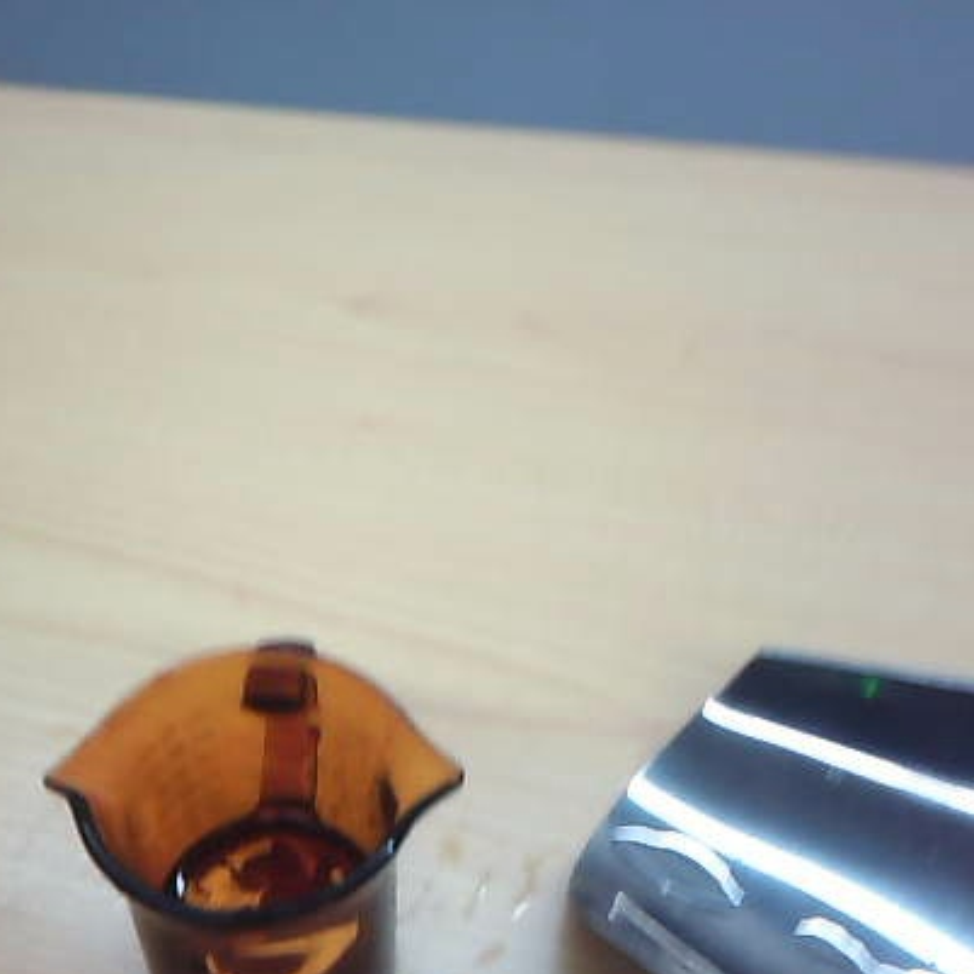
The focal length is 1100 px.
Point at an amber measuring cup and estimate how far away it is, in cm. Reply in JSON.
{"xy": [250, 793], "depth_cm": 23.0}
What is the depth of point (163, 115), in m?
0.602
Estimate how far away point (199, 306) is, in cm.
44.0
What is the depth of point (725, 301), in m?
0.427
